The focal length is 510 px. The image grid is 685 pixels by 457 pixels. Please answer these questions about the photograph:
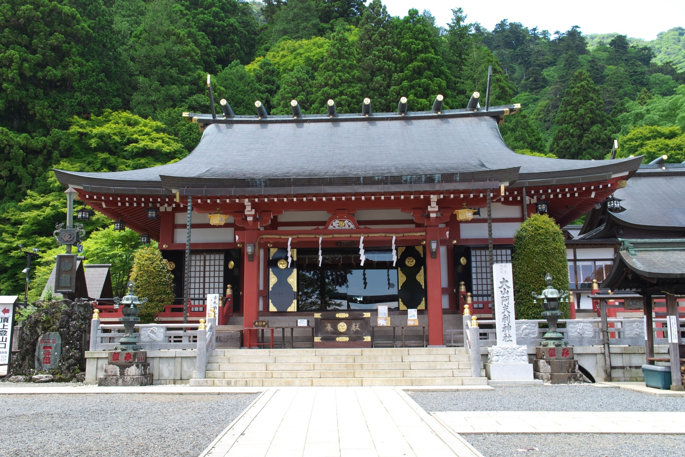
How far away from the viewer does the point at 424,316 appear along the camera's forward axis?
14938mm

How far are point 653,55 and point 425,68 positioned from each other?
1452 inches

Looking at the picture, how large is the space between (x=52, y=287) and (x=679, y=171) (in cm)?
2306

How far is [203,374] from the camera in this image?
35.5 feet

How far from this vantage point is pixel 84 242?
2527 cm

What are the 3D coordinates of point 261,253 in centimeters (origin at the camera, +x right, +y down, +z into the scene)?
(-239, 74, 1505)

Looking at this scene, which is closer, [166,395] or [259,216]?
[166,395]

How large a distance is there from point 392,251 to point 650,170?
1268 centimetres

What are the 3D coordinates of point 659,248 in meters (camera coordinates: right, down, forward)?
(5.98, 0.38, 9.63)

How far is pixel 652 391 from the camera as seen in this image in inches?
359

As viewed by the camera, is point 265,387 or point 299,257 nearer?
point 265,387

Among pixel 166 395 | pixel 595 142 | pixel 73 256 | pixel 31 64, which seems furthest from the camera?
pixel 595 142

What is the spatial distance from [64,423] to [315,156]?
11.1 meters

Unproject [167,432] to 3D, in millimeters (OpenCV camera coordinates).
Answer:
(-2141, 2495, 6258)

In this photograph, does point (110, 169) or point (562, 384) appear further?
point (110, 169)

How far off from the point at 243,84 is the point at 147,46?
7.30 metres

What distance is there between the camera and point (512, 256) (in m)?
13.7

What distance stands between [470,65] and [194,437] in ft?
131

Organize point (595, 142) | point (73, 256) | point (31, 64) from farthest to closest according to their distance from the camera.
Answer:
point (595, 142)
point (31, 64)
point (73, 256)

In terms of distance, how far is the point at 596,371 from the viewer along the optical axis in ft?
36.5

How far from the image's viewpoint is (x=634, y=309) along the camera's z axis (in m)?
15.0

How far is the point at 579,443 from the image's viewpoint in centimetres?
561

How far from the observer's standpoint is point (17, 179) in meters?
29.0
